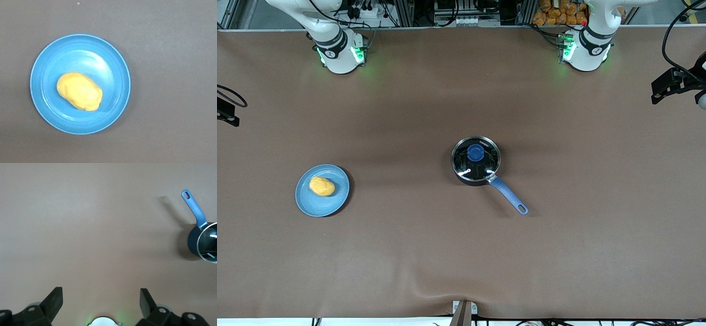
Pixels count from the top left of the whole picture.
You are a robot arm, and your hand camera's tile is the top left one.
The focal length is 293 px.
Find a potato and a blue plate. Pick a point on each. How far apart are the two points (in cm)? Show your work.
Potato: pixel (80, 91), depth ≈ 54.0 cm
Blue plate: pixel (112, 62), depth ≈ 56.5 cm
Offset across the image ≈ 8.5 cm
Depth offset = 56.5 - 54.0 = 2.5 cm
Straight-line distance = sqrt(offset across the image^2 + depth offset^2) = sqrt(8.5^2 + 2.5^2) = 8.9 cm
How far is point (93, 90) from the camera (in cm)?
54.4
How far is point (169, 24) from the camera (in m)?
0.559
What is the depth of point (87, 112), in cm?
58.7
